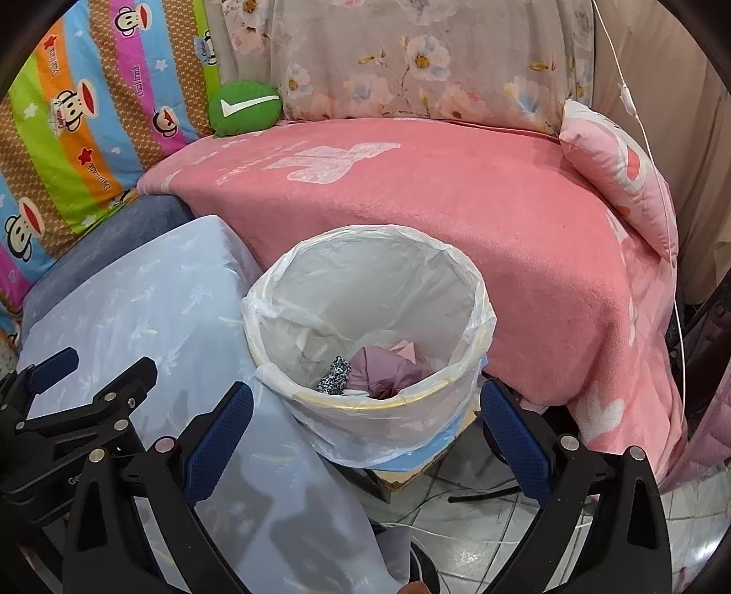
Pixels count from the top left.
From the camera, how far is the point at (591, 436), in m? ~0.268 m.
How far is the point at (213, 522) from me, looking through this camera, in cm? ~13.9 cm.
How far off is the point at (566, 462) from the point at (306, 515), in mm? ~168 mm.
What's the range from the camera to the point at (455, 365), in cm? ~20.6 cm.
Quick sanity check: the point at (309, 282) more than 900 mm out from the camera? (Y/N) N.
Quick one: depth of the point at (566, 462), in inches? ~2.1 in.
